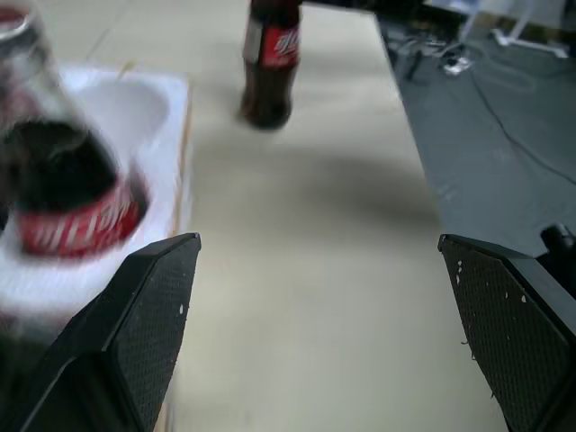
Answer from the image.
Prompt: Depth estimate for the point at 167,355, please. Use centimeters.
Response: 7.7 cm

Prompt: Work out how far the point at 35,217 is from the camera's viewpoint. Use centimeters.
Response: 14.2 cm

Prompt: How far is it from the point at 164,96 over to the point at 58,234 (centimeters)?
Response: 12.0 cm

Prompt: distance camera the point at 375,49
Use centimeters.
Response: 54.9 cm

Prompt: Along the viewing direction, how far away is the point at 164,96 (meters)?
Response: 0.229 m

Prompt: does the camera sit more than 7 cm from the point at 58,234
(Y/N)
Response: Y

